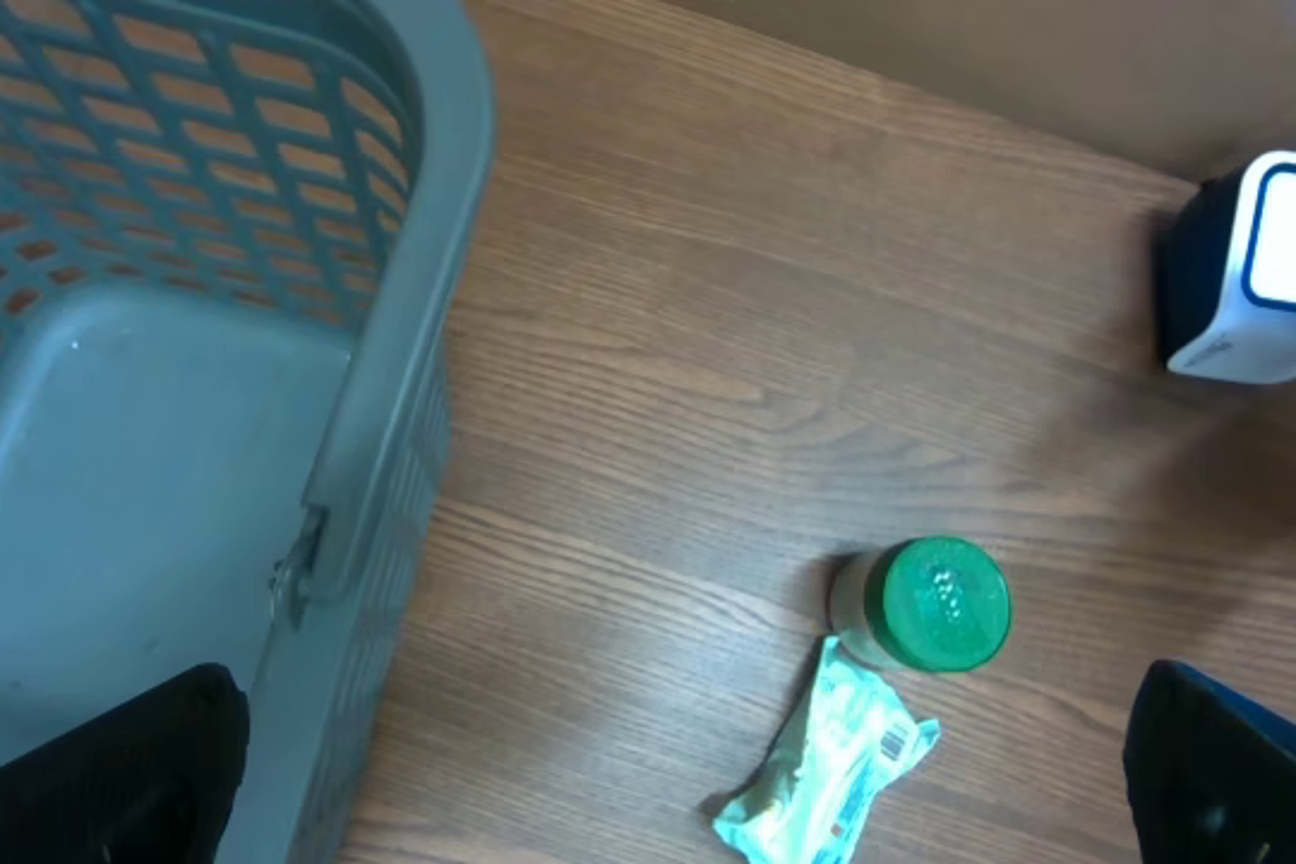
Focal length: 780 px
Question: How wide should I open the fingers to get around the jar at <922, 591>?
Answer: Approx. 6 centimeters.

Question: Taking depth into account, what's the distance between the grey basket at <190, 169> and the jar at <922, 591>?
Answer: Approx. 37 centimeters.

Question: How long is the jar at <922, 591>, measured along its longest visible side?
Answer: Approx. 10 centimeters.

